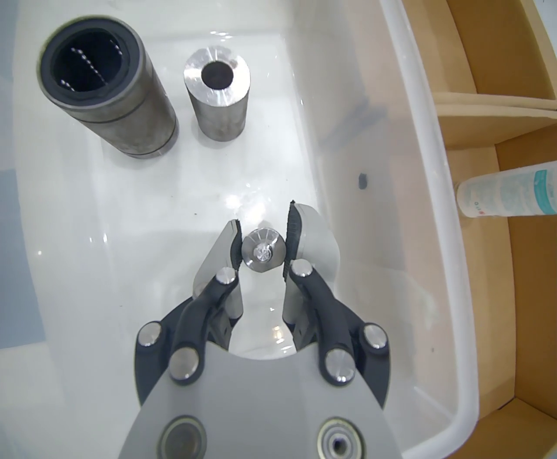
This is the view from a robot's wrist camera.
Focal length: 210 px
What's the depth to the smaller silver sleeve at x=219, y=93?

The distance from the camera to the smaller silver sleeve at x=219, y=93 is 11.7 centimeters.

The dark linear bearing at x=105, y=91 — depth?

By my estimate, the dark linear bearing at x=105, y=91 is 9.1 centimeters from the camera.

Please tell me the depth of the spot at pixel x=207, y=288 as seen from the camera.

The spot at pixel x=207, y=288 is at a depth of 8.3 centimeters.

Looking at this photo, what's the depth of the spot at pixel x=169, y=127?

The spot at pixel x=169, y=127 sits 14.9 centimeters from the camera.

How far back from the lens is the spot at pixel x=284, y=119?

The camera's distance to the spot at pixel x=284, y=119 comes out to 17.6 centimeters.

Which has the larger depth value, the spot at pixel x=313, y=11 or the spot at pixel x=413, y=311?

Depth comparison of the spot at pixel x=313, y=11 and the spot at pixel x=413, y=311: the farther is the spot at pixel x=313, y=11.

